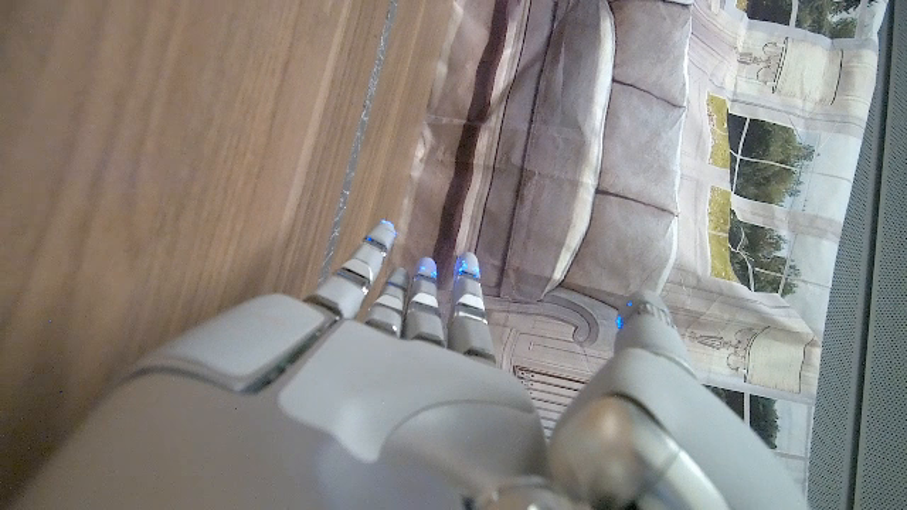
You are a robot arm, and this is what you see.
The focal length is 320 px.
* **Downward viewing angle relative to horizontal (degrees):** 1
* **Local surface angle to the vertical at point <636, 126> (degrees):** 9
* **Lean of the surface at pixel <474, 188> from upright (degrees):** 15
